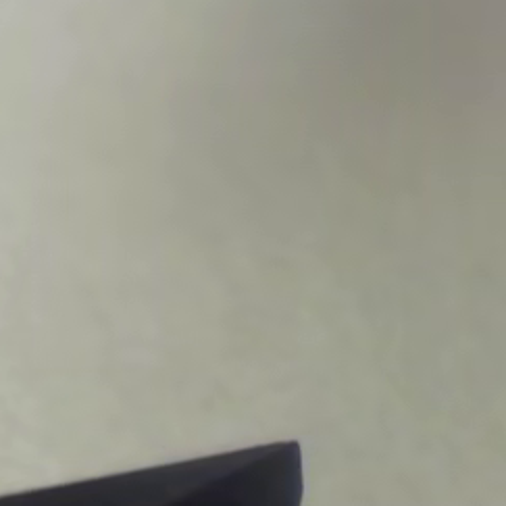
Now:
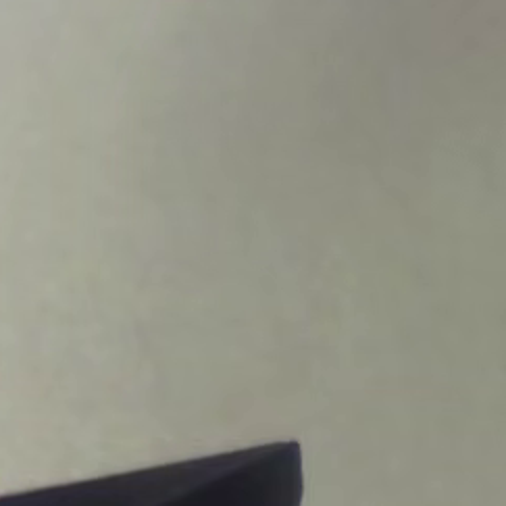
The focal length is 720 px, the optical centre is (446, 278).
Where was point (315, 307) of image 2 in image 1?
[280, 288]
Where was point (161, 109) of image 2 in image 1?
[120, 92]
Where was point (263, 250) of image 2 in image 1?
[225, 232]
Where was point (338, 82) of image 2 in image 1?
[302, 59]
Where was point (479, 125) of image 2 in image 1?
[449, 99]
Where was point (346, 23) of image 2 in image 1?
[310, 0]
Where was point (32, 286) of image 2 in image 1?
out of view
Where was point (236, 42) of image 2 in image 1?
[196, 22]
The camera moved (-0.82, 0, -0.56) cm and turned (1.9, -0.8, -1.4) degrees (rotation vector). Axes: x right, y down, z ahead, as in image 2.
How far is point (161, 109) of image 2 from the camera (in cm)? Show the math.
Same point in image 1: (120, 92)
Lens distortion: too large to triangulate
Estimated depth ≈ 23.9 cm
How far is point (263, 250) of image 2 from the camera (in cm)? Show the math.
Same point in image 1: (225, 232)
Lens distortion: too large to triangulate
Estimated depth ≈ 24.5 cm
